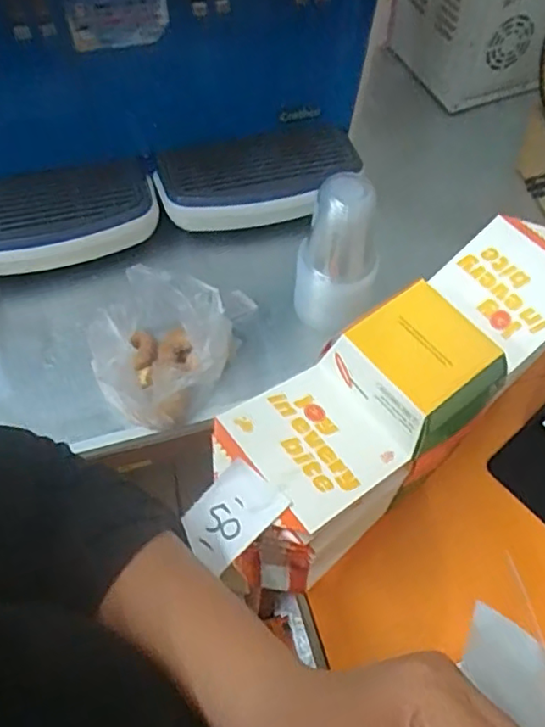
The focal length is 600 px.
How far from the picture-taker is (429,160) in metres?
0.962

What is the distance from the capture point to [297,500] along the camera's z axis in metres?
0.410

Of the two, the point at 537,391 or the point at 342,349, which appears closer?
the point at 342,349

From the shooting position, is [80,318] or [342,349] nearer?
[342,349]

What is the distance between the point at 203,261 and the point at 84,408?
0.849 ft

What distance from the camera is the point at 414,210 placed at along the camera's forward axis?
95.9 cm

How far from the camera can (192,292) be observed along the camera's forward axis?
2.055 feet

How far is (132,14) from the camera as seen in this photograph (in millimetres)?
626

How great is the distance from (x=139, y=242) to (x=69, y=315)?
124 millimetres

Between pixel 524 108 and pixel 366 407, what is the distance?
0.667 metres

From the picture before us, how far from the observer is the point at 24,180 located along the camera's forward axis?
74.9 centimetres

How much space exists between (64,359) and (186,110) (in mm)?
397

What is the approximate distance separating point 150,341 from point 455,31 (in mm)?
643

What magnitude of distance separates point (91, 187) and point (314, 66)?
0.317 m

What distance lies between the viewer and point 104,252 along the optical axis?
730 millimetres

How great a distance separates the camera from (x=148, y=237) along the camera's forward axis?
0.759 meters

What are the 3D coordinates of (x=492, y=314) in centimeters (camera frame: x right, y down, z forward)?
(18.8, -4.2, 51.2)

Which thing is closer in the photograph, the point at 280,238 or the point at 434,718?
the point at 434,718

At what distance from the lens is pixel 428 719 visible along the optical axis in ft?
0.674

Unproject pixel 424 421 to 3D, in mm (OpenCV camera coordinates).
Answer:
(110, 42, 431)

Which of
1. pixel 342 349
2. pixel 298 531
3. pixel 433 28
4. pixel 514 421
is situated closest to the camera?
pixel 298 531

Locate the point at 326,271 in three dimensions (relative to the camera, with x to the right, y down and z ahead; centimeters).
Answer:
(6.1, -10.1, 67.3)

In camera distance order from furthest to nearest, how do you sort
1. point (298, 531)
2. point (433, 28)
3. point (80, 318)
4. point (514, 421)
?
point (433, 28) → point (80, 318) → point (514, 421) → point (298, 531)
